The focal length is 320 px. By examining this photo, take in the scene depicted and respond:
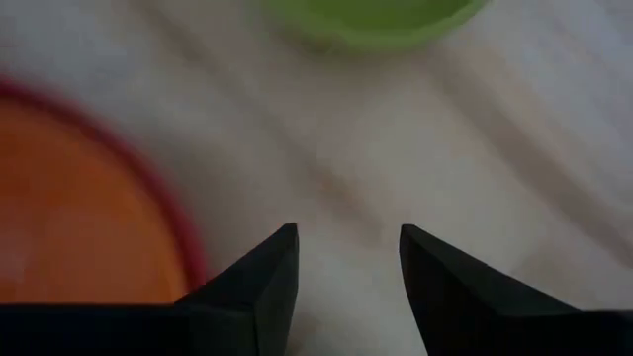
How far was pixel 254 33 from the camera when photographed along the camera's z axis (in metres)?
0.255

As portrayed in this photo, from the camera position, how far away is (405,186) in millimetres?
263

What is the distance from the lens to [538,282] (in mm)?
270

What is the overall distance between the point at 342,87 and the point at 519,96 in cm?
14.7

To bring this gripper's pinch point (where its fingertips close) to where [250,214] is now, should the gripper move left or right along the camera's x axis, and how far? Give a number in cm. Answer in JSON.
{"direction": "left", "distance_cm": 6.6}

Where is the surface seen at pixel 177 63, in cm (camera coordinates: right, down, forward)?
(-11.3, -9.2, 25.4)

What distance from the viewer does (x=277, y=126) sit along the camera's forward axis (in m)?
0.258

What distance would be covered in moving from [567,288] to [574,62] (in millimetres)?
190

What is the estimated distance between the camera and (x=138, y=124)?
0.837 feet

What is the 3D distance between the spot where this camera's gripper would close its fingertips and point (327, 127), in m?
0.162

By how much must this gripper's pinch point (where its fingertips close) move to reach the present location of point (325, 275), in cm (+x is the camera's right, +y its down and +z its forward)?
(-0.5, 6.1, 15.5)

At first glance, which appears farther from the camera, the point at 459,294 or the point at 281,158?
the point at 281,158

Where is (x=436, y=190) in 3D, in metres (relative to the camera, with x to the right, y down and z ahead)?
(0.097, 0.009, 0.264)

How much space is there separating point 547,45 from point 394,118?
0.463 ft

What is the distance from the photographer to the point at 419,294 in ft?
0.291

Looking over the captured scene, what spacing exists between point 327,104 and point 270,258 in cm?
19.9

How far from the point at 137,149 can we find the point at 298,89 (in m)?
0.137

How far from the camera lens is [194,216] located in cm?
25.8

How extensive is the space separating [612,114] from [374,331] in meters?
0.270

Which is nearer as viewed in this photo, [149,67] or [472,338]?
[472,338]

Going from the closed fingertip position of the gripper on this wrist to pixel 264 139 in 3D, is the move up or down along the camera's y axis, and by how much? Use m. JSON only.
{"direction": "up", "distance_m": 0.050}

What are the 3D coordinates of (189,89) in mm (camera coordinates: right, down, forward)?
(-103, -72, 255)

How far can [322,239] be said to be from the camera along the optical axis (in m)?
0.263

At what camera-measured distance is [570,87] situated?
0.264 metres
